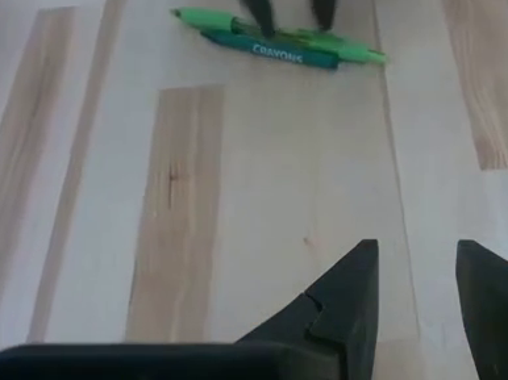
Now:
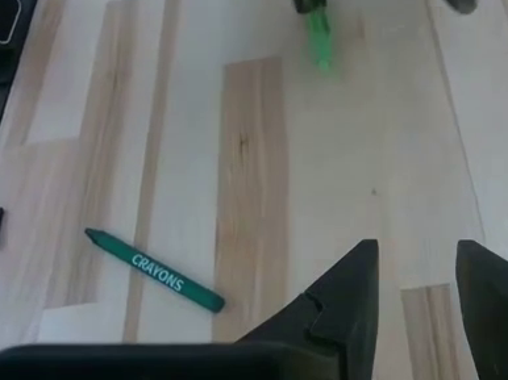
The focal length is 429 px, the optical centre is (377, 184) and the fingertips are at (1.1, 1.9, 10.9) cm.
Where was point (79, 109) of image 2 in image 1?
out of view
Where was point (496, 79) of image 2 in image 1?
[440, 128]
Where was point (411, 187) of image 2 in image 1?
[344, 236]
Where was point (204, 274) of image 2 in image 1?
[115, 319]
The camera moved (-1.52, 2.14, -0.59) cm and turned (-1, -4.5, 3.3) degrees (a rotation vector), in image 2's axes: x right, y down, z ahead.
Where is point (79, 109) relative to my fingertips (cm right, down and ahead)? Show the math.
Same point in image 1: out of view, so can't triangulate
Depth ≈ 26.1 cm
Right of the camera ≈ -18.4 cm
Down from the camera ≈ -4.6 cm
From the fingertips = (right, down, depth) − fingertips = (-18.4, -4.6, 26.1) − (1.1, 1.9, 10.9) = (-19.5, -6.5, 15.2) cm
Is that point where the fingertips would close? no
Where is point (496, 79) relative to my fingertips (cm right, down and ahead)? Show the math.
Same point in image 1: (440, 128)
Lens distortion: small
Without the rotation = (440, 128) rotated by (1, 4.5, -3.3) degrees = (471, 115)
Shift in y = 115 − 79 = 36 px
Pixels from centre = 115 − 184 = -69 px
Depth = (focal length × move down − pixels from centre × move ahead) ÷ shift = (429 × 2.14 − (-69) × (-0.59)) ÷ 36 = (918.06 − 40.71) ÷ 36 = 877.35 ÷ 36 = 24.4 cm
Right of the camera = (x − centre x) × depth ÷ focal length = (496 − 377) × 24.4 ÷ 429 = 6.8 cm
Down from the camera = (y − centre y) × depth ÷ focal length = (79 − 184) × 24.4 ÷ 429 = -6.0 cm
From the fingertips = (right, down, depth) − fingertips = (6.8, -6.0, 24.4) − (1.1, 1.9, 10.9) = (5.7, -7.9, 13.5) cm
Is that point where the fingertips would close? no
